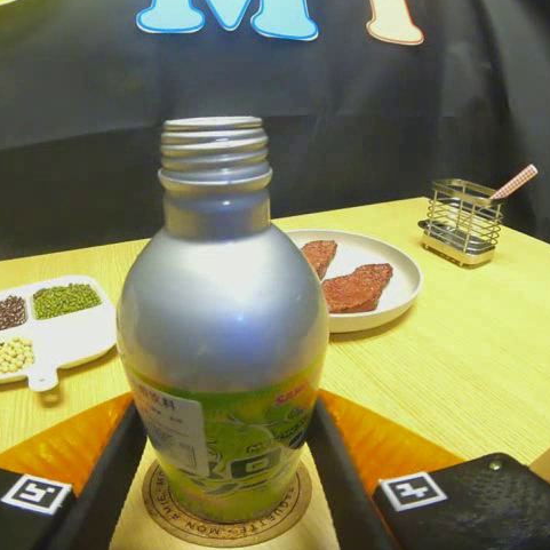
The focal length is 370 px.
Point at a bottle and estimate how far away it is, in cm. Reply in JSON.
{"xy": [223, 311], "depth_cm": 8.3}
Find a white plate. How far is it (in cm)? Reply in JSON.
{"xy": [360, 250], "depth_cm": 41.7}
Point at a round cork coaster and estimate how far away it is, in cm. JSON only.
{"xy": [198, 531], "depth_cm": 12.4}
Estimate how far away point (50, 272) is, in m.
0.424
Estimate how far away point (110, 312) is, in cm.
32.4
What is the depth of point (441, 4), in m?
0.615
